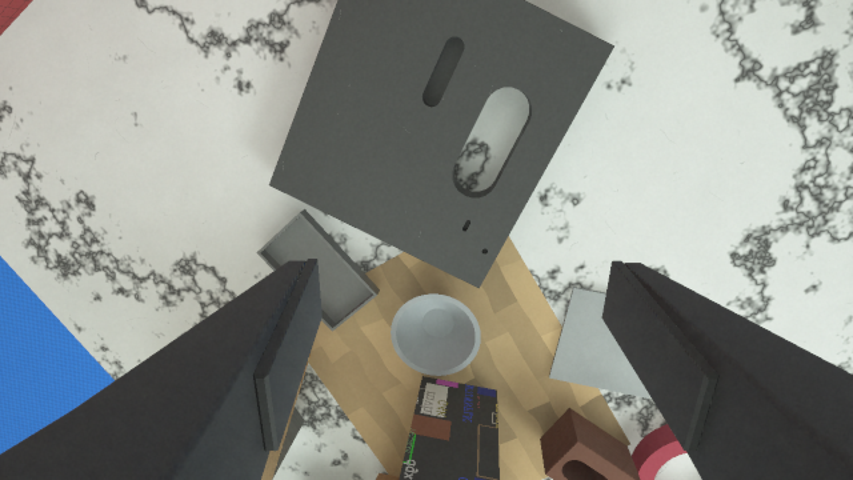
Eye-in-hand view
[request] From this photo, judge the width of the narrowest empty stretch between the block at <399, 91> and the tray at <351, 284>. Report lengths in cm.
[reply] 1.5 cm.
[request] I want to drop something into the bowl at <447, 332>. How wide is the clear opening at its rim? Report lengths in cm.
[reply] 7.1 cm.
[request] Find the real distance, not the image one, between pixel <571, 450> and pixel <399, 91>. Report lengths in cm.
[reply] 34.1 cm.
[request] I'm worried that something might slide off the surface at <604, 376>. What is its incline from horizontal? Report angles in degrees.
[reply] 0 deg.
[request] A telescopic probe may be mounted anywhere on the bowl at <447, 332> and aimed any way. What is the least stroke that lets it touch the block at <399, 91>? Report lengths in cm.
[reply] 1.7 cm.
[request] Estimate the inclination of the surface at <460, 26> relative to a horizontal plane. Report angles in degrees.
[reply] 0 deg.
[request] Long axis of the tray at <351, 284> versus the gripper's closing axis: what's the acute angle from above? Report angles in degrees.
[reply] 48 deg.
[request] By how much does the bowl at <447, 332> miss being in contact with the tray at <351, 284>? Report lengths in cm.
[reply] 2.8 cm.
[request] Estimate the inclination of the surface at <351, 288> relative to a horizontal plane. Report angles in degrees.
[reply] 0 deg.
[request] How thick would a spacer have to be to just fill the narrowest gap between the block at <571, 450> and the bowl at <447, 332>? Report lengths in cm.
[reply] 11.3 cm.
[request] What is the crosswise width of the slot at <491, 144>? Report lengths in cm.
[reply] 3.7 cm.
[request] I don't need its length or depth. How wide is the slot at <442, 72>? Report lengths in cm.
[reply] 1.5 cm.
